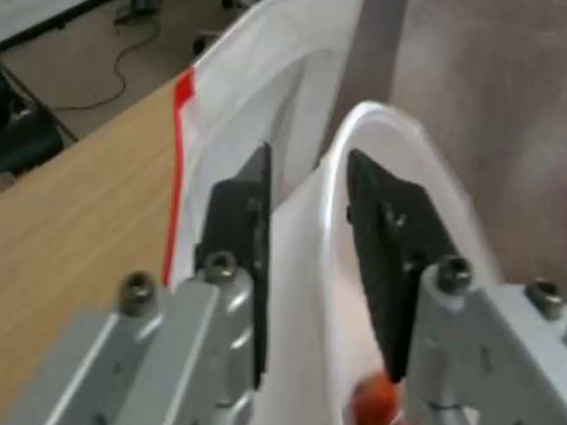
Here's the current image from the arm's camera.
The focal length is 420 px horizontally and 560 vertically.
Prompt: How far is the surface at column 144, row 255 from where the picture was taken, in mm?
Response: 472

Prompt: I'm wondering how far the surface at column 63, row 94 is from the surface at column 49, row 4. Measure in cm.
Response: 73.6

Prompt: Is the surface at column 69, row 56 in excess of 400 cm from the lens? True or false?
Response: False

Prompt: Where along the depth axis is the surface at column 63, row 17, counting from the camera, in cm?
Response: 269.9

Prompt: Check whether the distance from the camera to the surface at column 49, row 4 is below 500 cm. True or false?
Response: True

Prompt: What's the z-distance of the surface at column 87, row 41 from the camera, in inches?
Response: 100.6

